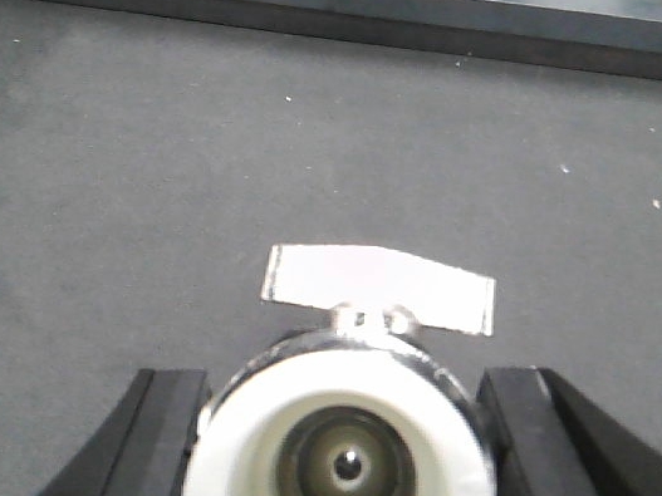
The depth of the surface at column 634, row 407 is 19.6 inches.
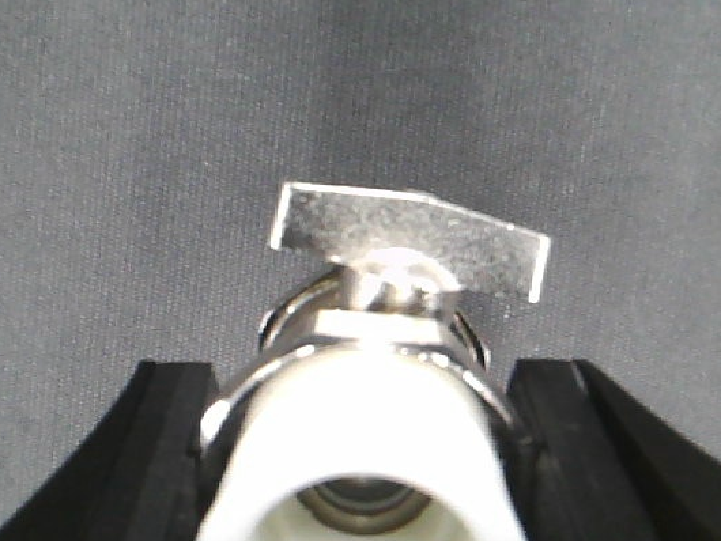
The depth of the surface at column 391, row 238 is 4.3 inches.
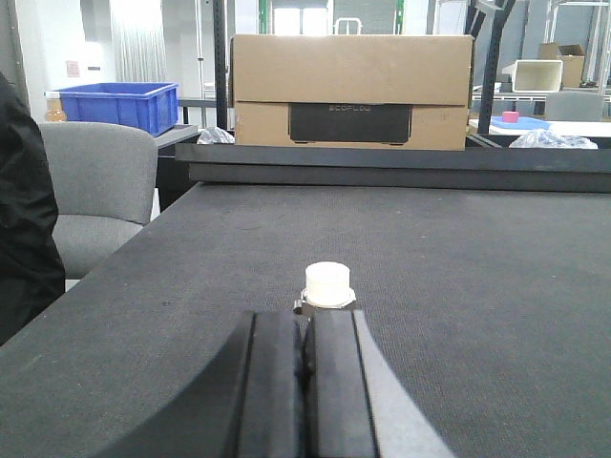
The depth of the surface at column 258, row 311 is 18.1 inches.
